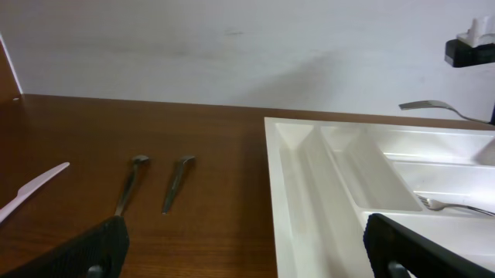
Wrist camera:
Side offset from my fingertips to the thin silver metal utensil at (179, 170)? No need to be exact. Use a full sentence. The lateral move that lines the hand up with the thin silver metal utensil at (179, 170) is 11 cm to the left.
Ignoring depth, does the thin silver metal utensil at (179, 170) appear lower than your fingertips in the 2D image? No.
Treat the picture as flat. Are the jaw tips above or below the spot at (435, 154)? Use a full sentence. The jaw tips appear below the spot at (435, 154) in the picture.
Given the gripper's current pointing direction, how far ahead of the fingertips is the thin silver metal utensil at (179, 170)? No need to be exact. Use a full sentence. The along-axis distance from the fingertips to the thin silver metal utensil at (179, 170) works out to 26 cm.
